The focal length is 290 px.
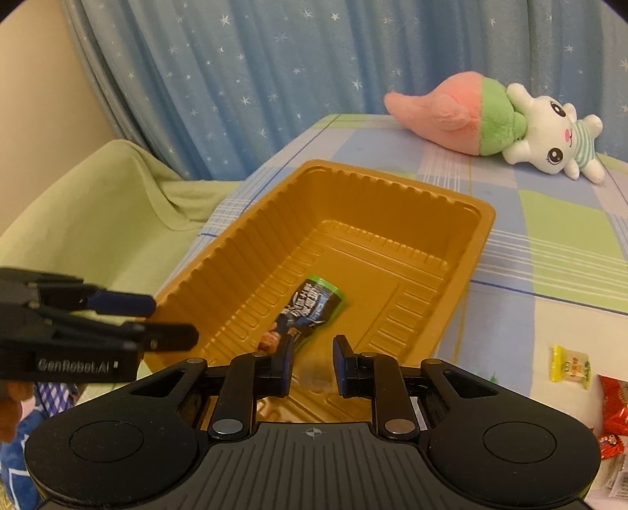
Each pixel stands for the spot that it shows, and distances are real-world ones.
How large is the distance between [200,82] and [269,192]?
0.81 meters

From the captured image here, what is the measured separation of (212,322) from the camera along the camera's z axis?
27.1 centimetres

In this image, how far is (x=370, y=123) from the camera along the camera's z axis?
1.790 ft

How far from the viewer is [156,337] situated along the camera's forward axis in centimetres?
14.9

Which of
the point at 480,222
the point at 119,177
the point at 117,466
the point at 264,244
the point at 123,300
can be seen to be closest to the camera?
the point at 117,466

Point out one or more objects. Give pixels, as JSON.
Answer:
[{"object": "small clear-wrapped candy", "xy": [314, 377]}, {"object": "yellow candy", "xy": [568, 362]}, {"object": "red packet", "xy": [616, 404]}]

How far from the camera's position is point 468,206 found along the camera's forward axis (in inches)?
8.92

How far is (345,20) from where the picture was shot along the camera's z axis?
46.1 centimetres

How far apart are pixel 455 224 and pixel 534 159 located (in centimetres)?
23.6

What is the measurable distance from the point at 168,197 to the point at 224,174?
252 mm

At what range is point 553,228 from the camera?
25.9cm

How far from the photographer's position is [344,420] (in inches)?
7.69

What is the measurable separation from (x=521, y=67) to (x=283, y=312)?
605 millimetres

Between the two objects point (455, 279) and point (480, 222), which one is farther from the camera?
point (480, 222)

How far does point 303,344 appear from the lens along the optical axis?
0.25 meters

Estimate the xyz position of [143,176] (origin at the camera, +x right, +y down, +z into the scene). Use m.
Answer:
(-0.678, -0.379, 0.988)

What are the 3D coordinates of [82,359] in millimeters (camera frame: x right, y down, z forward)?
(-99, 38, 93)
